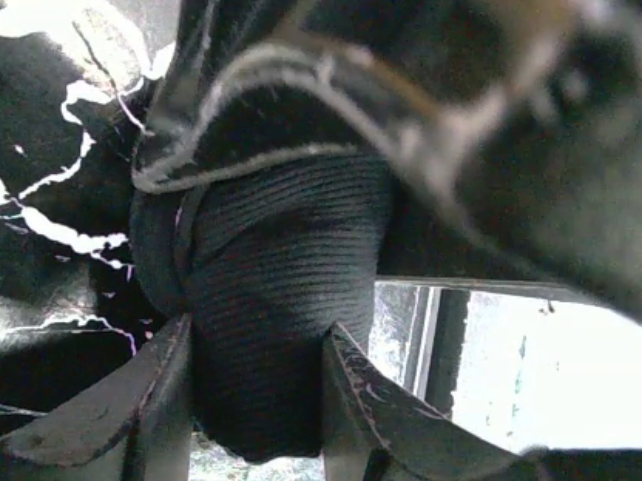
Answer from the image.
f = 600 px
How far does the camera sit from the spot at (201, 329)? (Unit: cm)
13.3 cm
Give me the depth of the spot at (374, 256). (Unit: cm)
14.4 cm
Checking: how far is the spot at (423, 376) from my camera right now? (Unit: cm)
27.2 cm
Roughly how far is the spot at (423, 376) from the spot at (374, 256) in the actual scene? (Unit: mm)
144 mm
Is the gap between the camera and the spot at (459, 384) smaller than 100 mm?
No
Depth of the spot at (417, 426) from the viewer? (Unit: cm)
8.4 cm
